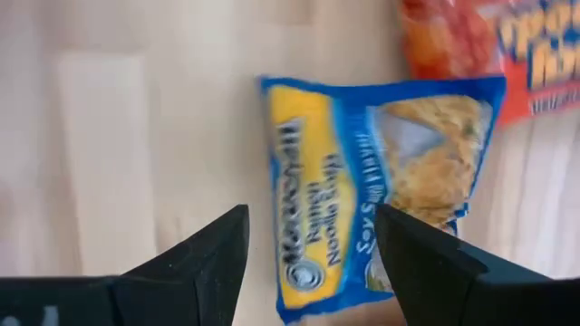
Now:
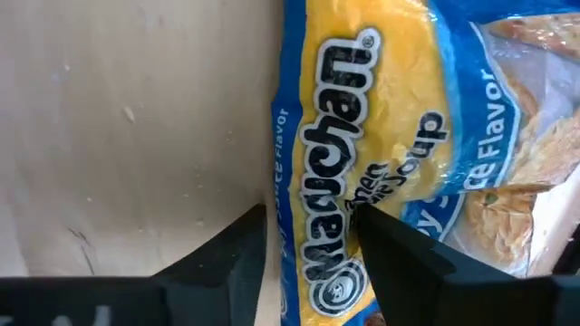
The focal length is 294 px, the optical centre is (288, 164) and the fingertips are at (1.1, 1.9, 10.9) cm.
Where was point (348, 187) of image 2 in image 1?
[301, 200]
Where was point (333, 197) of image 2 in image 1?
[295, 207]
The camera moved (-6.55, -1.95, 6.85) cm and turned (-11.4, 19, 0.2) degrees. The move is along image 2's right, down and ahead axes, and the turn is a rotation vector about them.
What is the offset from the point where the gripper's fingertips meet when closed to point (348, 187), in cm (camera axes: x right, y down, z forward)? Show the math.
Match in image 1: (301, 200)
Lens distortion: small
With the camera's turn undone = (301, 200) rotated by (11.4, -19, -0.2) degrees = (201, 141)
Disparity in x = 201 − 348 = -147 px
Pixels from centre = 201 − 288 = -87 px
Depth = (focal length × move right − pixels from centre × move ahead) / disparity = (294 × (-6.55) − (-87) × 6.85) / (-147) = (-1925.7 − (-595.95)) / (-147) = -1329.75 / (-147) = 9.0 cm
Right of the camera = (x − centre x) × depth / focal length = (348 − 288) × 9.0 / 294 = 1.8 cm
Down from the camera = (y − centre y) × depth / focal length = (187 − 164) × 9.0 / 294 = 0.7 cm
Offset = (right, down, depth) − fingertips = (1.8, 0.7, 9.0) − (1.1, 1.9, 10.9) = (0.7, -1.2, -1.9) cm
Is that point where the fingertips would close? maybe
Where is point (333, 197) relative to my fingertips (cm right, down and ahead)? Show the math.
Match in image 1: (295, 207)
Lens distortion: small
With the camera's turn undone = (295, 207) rotated by (11.4, -19, -0.2) degrees = (195, 148)
Disparity in x = 195 − 333 = -138 px
Pixels from centre = 195 − 288 = -93 px
Depth = (focal length × move right − pixels from centre × move ahead) / disparity = (294 × (-6.55) − (-93) × 6.85) / (-138) = (-1925.7 − (-637.05)) / (-138) = -1288.65 / (-138) = 9.3 cm
Right of the camera = (x − centre x) × depth / focal length = (333 − 288) × 9.3 / 294 = 1.4 cm
Down from the camera = (y − centre y) × depth / focal length = (197 − 164) × 9.3 / 294 = 1.0 cm
Offset = (right, down, depth) − fingertips = (1.4, 1.0, 9.3) − (1.1, 1.9, 10.9) = (0.3, -0.9, -1.6) cm
Is that point where the fingertips would close? maybe
